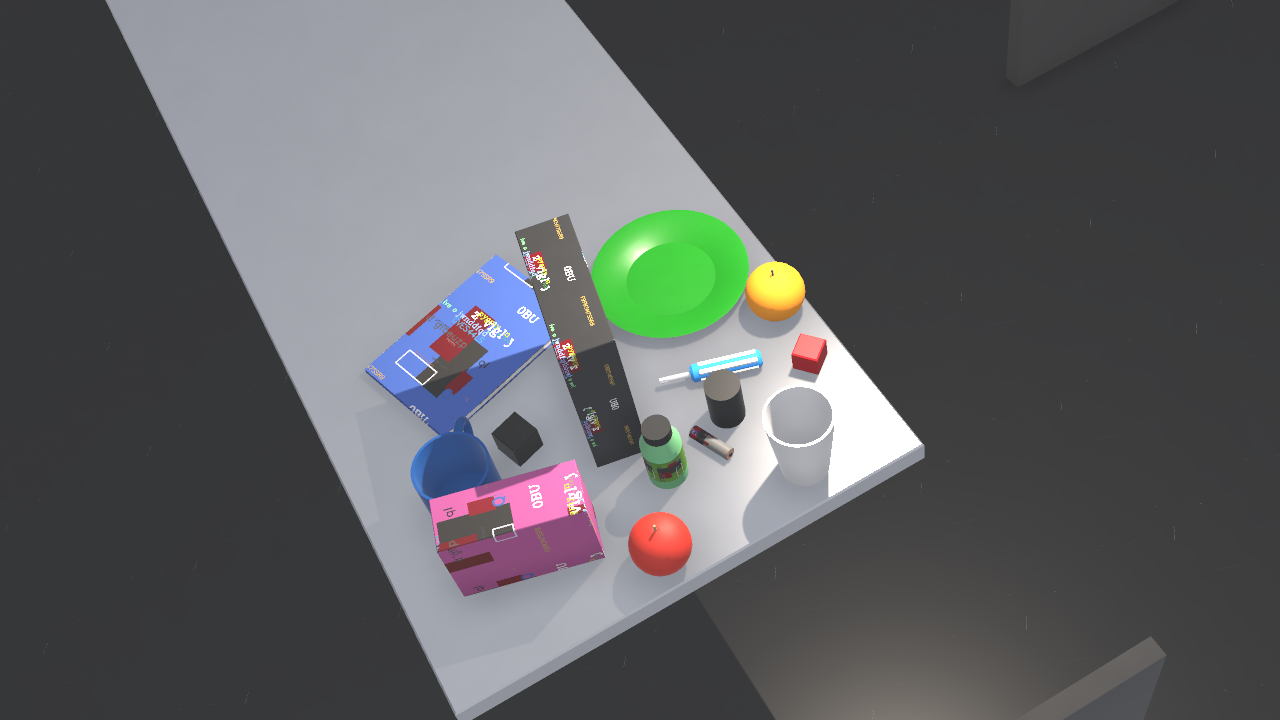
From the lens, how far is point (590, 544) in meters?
1.451

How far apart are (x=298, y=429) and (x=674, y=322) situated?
132.4 cm

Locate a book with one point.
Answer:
(465, 347)

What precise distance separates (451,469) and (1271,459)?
150.2 cm

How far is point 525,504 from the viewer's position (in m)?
1.410

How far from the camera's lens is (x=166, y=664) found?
250.7cm

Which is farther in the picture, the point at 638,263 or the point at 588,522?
the point at 638,263

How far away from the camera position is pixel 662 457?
57.51 inches

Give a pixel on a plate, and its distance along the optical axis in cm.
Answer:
(670, 273), 166.4 cm

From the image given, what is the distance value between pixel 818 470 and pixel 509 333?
40.2 cm

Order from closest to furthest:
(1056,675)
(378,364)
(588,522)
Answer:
(588,522)
(378,364)
(1056,675)

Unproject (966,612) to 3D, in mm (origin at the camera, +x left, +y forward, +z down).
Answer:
(-524, 2328, 405)

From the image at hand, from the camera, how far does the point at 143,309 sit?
296.8 cm

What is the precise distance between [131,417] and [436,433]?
4.722 ft

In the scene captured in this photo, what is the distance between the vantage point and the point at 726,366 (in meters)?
1.563

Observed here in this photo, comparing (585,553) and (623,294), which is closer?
(585,553)

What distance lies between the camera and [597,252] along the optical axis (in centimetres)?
170.4

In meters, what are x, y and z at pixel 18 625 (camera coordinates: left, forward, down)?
(1.113, 2.598, 0.475)

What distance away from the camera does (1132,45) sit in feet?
9.634
